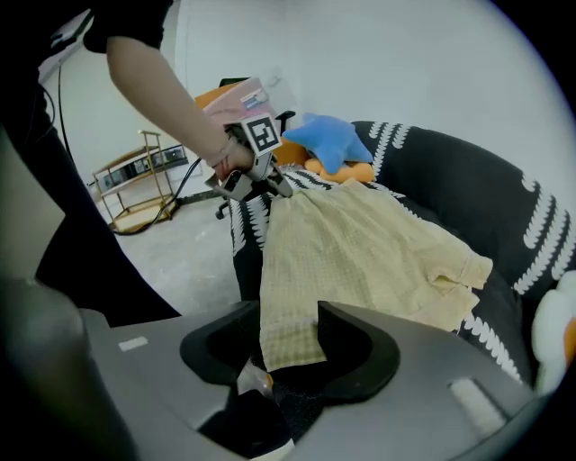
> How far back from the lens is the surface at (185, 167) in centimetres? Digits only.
109.4
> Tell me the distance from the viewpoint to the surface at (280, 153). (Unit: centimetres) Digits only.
55.4
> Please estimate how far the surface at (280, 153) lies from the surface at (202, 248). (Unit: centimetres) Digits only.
73.6
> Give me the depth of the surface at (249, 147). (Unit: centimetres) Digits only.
20.0
